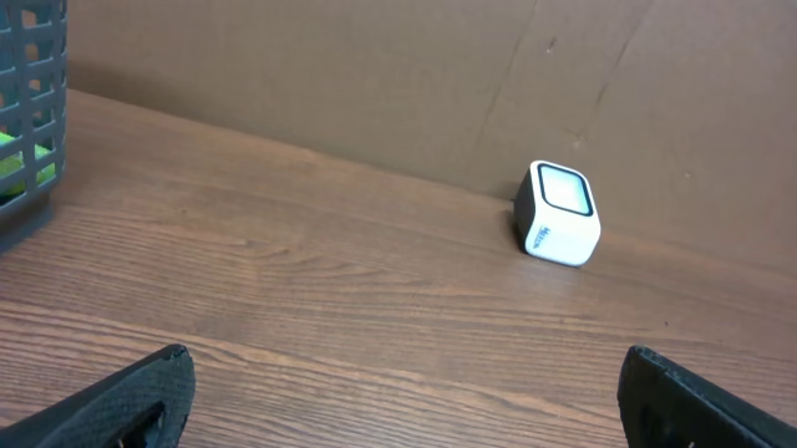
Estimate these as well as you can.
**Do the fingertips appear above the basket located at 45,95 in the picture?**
no

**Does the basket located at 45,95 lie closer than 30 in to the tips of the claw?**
yes

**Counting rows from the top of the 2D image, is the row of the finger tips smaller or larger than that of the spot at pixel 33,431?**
smaller

